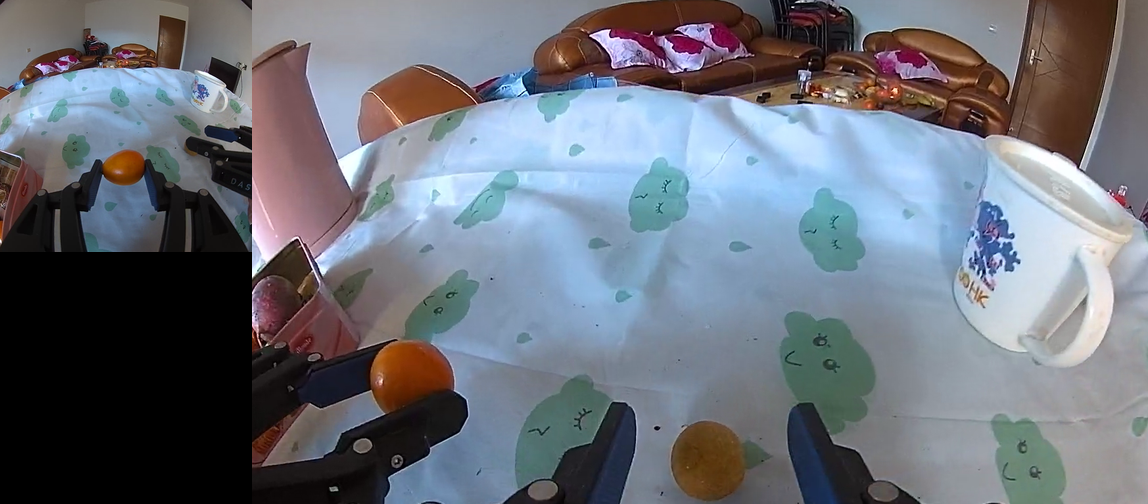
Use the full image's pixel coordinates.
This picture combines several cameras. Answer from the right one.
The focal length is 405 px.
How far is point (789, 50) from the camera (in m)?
2.736
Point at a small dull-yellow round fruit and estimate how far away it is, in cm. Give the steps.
Position in the image: (708, 471)
Endpoints: (670, 466), (746, 455)
Apparent size = √((746 − 670)² + (466 − 455)²) = 77 px
Physical size ≈ 2.6 cm
Distance from the camera = focal length × physical size ÷ apparent size = 405 × 2.6 ÷ 77 = 13.7 cm
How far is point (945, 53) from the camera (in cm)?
244.4
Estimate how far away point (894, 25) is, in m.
2.858
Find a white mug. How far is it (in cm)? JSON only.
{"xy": [1034, 263], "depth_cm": 14.5}
